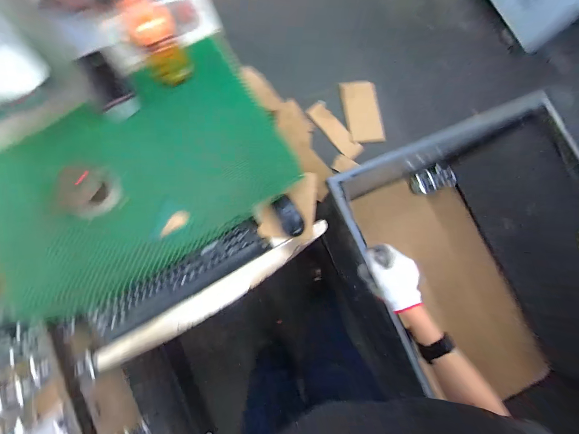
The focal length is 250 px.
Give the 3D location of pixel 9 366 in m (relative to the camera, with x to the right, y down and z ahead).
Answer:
(-0.881, 0.470, 0.801)

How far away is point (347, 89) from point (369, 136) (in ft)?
1.06

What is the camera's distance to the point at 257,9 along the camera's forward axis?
6.446ft

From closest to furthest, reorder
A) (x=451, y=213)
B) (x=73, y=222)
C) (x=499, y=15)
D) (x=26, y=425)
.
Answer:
(x=73, y=222), (x=26, y=425), (x=451, y=213), (x=499, y=15)

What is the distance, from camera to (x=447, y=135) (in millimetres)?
1104

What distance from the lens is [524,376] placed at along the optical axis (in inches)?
45.95

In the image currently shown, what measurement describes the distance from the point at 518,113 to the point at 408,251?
0.77m

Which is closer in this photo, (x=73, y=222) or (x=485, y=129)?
(x=73, y=222)

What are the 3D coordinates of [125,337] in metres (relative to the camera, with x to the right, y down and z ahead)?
(-0.400, 0.295, 0.622)

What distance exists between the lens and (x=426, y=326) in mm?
454

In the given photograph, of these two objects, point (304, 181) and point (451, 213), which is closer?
point (304, 181)

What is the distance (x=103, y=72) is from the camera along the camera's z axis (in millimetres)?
590

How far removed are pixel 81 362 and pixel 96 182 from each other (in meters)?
0.65

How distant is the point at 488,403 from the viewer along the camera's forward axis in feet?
1.28

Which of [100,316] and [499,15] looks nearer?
[100,316]

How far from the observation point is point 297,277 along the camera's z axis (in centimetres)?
134.6

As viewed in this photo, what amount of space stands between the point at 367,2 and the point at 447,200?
1.31 m

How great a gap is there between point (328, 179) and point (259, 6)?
196.6cm

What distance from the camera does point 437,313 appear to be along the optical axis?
4.509 feet

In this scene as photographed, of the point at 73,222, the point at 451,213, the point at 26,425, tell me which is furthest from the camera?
the point at 451,213

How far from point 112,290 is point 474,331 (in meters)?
1.59

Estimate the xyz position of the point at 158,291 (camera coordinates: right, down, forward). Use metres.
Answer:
(-0.325, 0.185, 0.631)

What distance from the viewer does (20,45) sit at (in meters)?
0.48
